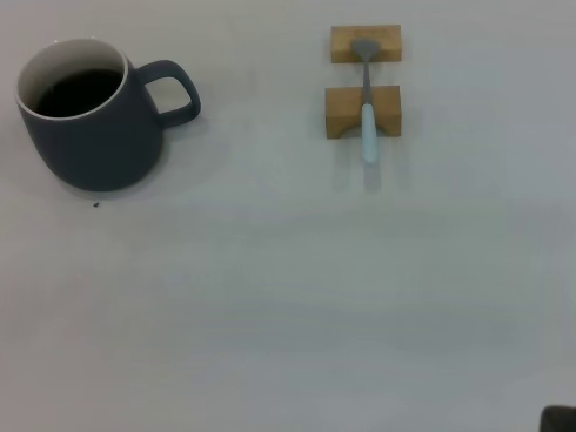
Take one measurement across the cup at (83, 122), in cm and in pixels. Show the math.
Actual span ≈ 10.2 cm
Edge pixels: (48, 165), (132, 65)
Apparent span = √((132 - 48)² + (165 - 65)²) = 131 px
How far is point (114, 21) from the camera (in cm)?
65.8
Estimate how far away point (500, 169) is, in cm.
57.2
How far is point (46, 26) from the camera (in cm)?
65.5
